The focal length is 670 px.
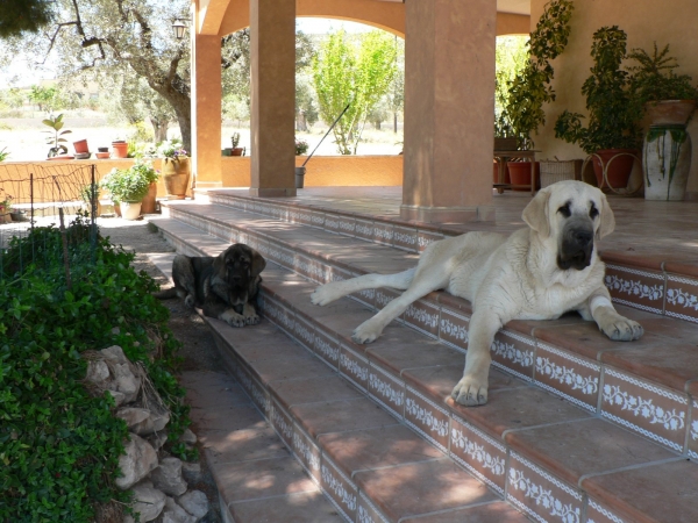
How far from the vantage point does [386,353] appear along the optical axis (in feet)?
11.1

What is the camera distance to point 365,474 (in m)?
2.58

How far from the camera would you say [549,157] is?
10.6 metres

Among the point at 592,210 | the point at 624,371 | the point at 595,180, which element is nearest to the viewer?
the point at 624,371

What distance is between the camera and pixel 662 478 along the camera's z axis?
2.01 meters

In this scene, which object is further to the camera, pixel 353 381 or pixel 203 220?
pixel 203 220

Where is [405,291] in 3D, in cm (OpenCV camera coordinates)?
(33, 18, 396)

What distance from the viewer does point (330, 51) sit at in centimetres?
2533

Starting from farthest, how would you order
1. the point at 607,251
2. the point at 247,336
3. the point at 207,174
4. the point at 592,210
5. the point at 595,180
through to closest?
the point at 207,174 → the point at 595,180 → the point at 247,336 → the point at 607,251 → the point at 592,210

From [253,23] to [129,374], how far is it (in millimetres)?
7854

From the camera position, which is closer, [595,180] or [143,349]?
[143,349]

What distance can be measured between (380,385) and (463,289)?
2.25ft

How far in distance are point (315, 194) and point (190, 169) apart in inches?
213

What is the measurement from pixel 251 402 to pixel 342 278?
1168 mm

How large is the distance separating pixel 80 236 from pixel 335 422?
3.41m

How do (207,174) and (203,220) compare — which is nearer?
(203,220)

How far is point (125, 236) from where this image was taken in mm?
11484

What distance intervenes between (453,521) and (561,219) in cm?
141

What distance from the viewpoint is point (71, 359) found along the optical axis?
306 centimetres

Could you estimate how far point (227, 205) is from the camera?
11.3m

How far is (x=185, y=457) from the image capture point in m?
3.44

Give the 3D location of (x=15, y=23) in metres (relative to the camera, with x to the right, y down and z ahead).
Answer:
(-2.81, -2.01, 5.63)

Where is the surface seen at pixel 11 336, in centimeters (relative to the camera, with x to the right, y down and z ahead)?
(-151, 34, 298)
